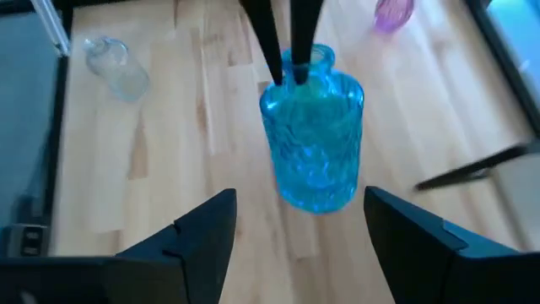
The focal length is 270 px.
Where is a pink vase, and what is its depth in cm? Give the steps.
Pixel: (392, 18)
Edges: (375, 16), (409, 16)
Size in the image = 409 - 375 = 34 px
Physical size: about 5.6 cm
Depth = focal length * physical size / size in the image = 270 * 5.6 / 34 = 44.5 cm
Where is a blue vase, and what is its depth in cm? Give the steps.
Pixel: (312, 110)
Edges: (267, 139), (361, 119)
Size in the image = sqrt((361 - 267)^2 + (139 - 119)^2) = 96 px
Physical size: about 5.8 cm
Depth = focal length * physical size / size in the image = 270 * 5.8 / 96 = 16.3 cm
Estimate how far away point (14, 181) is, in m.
0.40
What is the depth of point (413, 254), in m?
0.07
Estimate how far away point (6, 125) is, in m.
0.43
